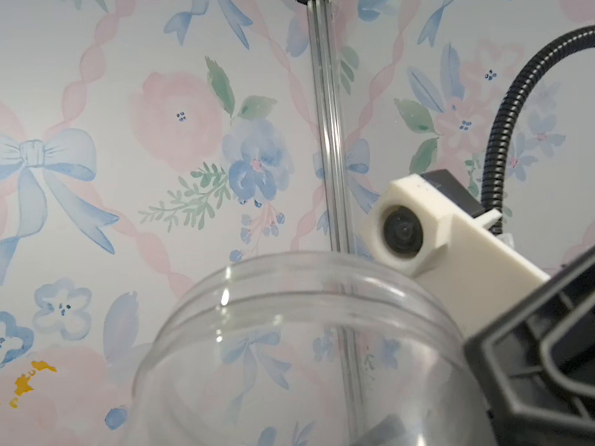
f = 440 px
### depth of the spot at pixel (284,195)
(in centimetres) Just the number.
80.8

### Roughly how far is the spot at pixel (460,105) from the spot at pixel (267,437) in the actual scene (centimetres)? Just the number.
74.0

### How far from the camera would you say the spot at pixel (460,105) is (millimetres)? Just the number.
720

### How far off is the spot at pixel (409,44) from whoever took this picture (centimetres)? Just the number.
77.7

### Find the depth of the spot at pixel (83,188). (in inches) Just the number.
22.8

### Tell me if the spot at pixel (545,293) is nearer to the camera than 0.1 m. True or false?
True.

